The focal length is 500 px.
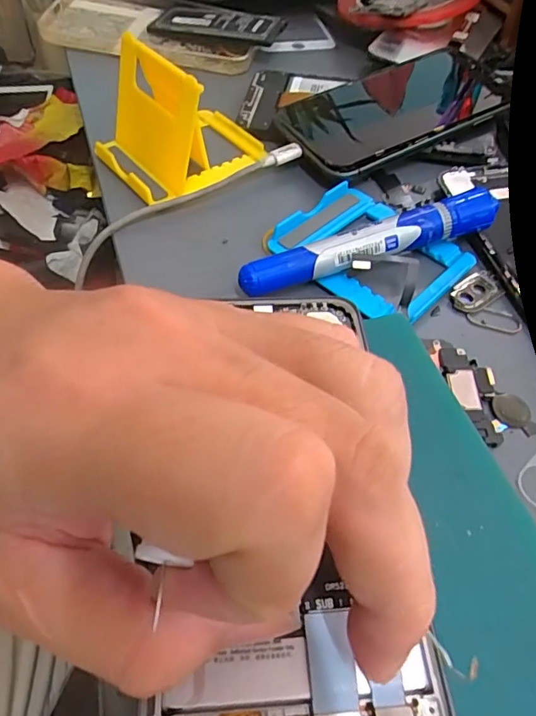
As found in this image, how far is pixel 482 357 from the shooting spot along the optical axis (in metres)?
0.219

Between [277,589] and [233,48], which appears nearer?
[277,589]

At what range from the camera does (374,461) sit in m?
0.091

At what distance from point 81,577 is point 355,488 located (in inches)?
2.50

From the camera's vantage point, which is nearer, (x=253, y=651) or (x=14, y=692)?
(x=253, y=651)

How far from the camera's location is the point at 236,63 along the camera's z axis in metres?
0.362

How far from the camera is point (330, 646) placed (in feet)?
0.426

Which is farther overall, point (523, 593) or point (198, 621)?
point (523, 593)

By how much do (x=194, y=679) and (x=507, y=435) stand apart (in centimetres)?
14.2

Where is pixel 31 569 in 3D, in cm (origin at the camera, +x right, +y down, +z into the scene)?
(-5.0, 4.5, 10.7)

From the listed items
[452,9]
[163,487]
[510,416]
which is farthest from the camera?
[452,9]

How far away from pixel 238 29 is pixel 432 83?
21.3 cm

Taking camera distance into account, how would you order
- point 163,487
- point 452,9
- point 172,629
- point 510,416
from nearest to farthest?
point 163,487 → point 172,629 → point 510,416 → point 452,9

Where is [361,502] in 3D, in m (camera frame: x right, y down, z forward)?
(0.017, 0.026, 0.089)

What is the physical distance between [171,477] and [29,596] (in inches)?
2.36

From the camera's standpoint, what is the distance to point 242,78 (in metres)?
0.365

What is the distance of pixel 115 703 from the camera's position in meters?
0.723

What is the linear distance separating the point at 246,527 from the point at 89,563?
0.060 m

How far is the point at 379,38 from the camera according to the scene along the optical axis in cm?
36.0

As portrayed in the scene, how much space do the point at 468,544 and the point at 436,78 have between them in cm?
46.2

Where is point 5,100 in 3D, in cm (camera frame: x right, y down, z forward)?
(-62.1, -60.9, 119.1)

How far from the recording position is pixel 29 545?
10.8cm

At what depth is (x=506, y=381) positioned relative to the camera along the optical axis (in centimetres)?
21.0
